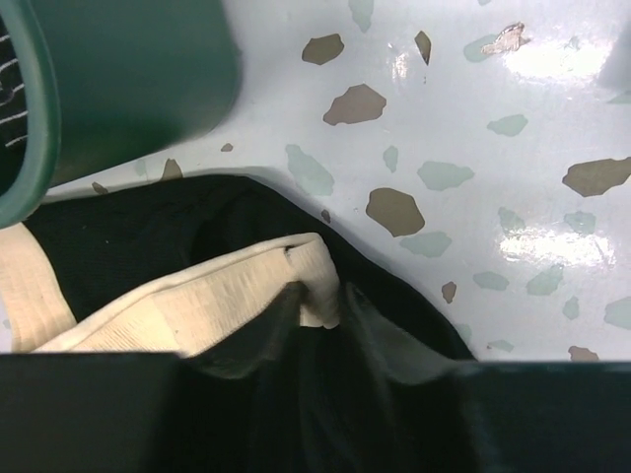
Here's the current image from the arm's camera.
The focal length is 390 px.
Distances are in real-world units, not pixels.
1. How far apart, point to point, are point (543, 344) and point (475, 206)? A rough figure will do.
About 6 centimetres.
2. How far apart, point to point, are point (578, 227) and point (293, 229)? A rough figure will do.
About 9 centimetres.
3. How far apart, point to point, are point (155, 303) and point (398, 241)? A rough figure will do.
About 10 centimetres.
